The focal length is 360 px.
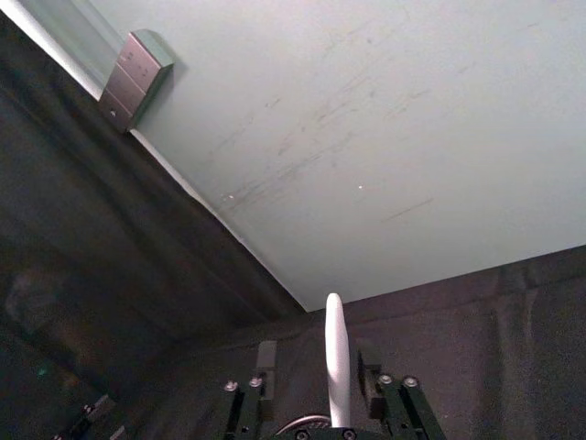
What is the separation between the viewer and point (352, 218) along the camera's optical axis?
2.579 feet

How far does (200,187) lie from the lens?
940 mm

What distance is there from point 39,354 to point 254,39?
77.9 centimetres

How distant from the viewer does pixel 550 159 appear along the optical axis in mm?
550

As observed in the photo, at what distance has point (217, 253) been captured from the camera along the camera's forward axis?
0.955m

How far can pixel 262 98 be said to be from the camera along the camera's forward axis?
27.58 inches

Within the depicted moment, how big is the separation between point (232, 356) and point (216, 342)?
0.103 meters

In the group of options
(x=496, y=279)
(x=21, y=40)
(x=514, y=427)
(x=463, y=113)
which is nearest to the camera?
(x=514, y=427)

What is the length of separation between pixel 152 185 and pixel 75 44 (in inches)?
13.99

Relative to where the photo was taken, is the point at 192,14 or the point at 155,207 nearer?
the point at 192,14

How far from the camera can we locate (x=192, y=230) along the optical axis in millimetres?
938

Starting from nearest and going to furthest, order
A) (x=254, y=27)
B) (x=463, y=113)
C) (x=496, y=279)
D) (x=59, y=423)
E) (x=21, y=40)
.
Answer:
(x=496, y=279)
(x=463, y=113)
(x=254, y=27)
(x=59, y=423)
(x=21, y=40)

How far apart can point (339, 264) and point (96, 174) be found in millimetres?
630

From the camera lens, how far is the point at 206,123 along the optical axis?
2.625ft

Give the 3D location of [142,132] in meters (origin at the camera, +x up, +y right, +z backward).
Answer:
(0.222, -0.378, -0.904)

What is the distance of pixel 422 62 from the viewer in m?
0.544

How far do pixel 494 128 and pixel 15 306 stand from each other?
97.9 centimetres

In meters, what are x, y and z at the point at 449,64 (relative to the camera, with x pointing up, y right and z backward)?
(0.231, 0.232, -0.531)

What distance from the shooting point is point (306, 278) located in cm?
97.7

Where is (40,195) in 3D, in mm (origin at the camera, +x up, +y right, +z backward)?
(56, -573, -812)

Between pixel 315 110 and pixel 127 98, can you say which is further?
pixel 127 98

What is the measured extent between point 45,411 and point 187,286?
1.264 feet

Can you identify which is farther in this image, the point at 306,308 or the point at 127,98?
the point at 306,308
